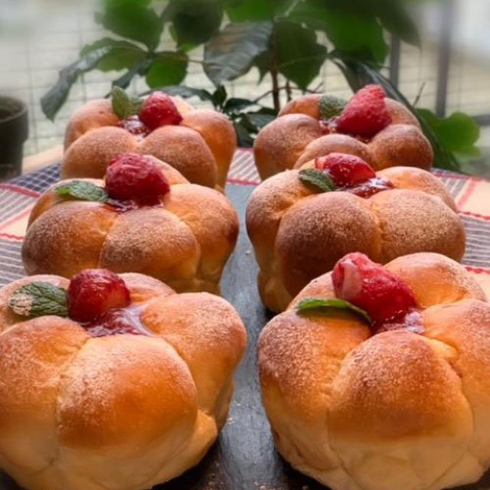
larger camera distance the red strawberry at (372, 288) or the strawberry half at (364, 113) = The strawberry half.
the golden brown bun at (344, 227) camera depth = 616 millimeters.
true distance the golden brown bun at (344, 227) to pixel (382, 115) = 128 millimeters.
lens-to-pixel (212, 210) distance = 642 millimeters.
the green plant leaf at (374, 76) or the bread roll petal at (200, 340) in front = The bread roll petal.
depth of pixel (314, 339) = 537 millimeters.
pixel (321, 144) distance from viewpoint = 700 millimeters.
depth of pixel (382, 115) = 726 millimeters.
